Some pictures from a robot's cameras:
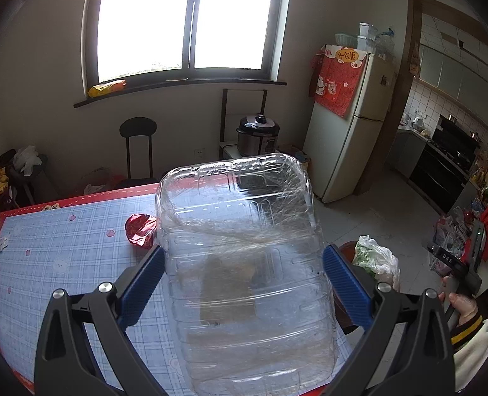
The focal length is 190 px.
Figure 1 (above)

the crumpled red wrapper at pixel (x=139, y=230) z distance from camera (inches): 16
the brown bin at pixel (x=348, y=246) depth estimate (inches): 20
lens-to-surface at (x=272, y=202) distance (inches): 5
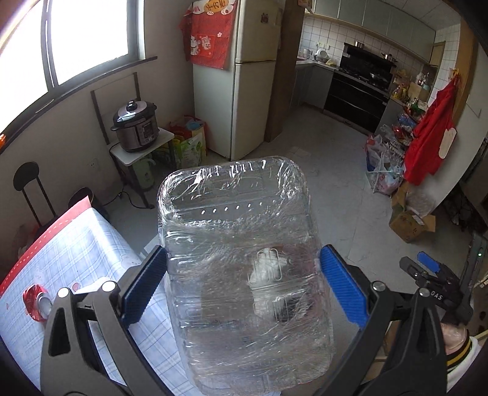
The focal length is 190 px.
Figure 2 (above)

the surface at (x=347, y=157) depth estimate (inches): 75
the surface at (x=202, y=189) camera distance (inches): 5
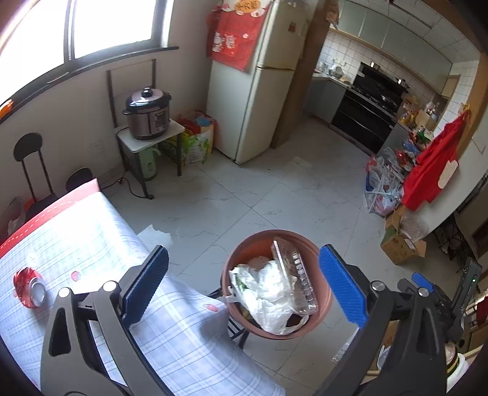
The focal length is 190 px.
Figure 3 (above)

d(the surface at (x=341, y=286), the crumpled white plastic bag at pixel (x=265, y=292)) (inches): 12
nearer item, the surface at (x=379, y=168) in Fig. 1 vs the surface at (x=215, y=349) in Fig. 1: surface at (x=215, y=349) in Fig. 1
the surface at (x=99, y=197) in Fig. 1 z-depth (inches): 20
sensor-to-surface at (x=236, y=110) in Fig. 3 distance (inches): 51
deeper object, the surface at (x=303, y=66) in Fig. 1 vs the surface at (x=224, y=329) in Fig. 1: surface at (x=303, y=66) in Fig. 1
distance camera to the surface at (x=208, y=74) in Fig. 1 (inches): 48
